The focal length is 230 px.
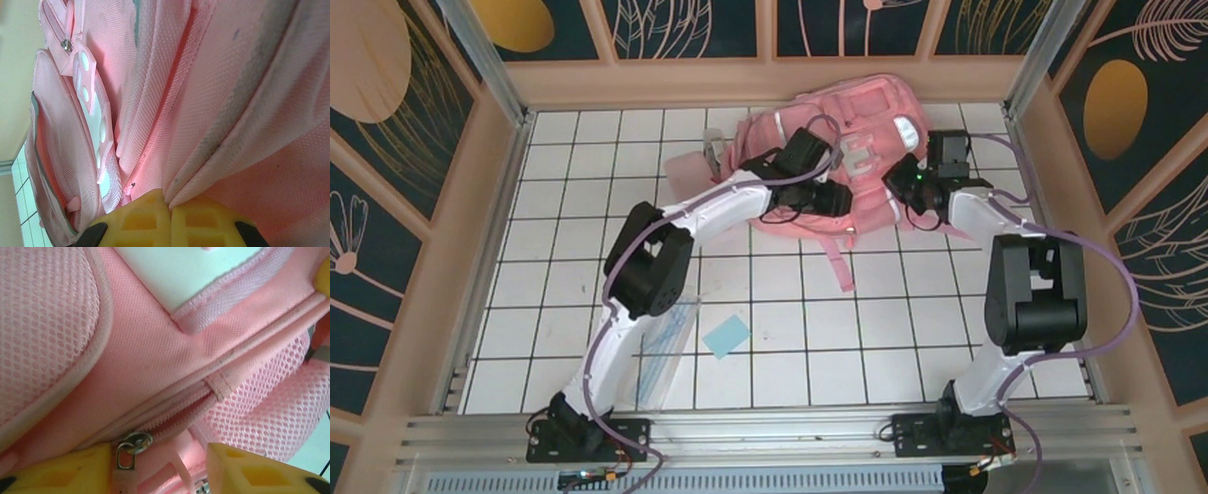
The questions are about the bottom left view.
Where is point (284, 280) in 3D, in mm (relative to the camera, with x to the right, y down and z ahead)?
(53, -40, 104)

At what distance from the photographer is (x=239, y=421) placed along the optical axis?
0.11m

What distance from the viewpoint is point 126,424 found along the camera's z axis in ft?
0.27

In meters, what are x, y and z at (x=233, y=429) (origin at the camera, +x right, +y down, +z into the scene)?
(0.032, 0.027, 0.109)

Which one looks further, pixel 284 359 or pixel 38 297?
pixel 284 359

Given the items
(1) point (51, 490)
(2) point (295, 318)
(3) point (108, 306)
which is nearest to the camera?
(1) point (51, 490)

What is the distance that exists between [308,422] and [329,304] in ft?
0.19

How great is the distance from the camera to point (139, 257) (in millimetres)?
82

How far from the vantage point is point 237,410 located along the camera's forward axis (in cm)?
11.0

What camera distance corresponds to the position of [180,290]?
86 mm

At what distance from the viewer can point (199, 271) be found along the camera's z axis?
3.40 inches

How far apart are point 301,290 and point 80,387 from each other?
0.338 feet

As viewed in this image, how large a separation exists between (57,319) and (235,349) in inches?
2.67

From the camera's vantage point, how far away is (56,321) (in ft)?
0.24

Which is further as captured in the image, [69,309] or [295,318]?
[295,318]

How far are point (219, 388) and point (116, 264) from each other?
6.3 centimetres

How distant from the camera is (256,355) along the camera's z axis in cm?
9.8

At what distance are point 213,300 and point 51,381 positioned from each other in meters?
0.07

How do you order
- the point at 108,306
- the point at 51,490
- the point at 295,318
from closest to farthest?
the point at 51,490 < the point at 108,306 < the point at 295,318

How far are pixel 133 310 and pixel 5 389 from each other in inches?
2.02

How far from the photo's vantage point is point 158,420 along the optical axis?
87 millimetres

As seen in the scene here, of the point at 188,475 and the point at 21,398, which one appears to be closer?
the point at 21,398

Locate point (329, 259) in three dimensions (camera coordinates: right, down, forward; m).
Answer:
(0.072, -0.049, 0.104)
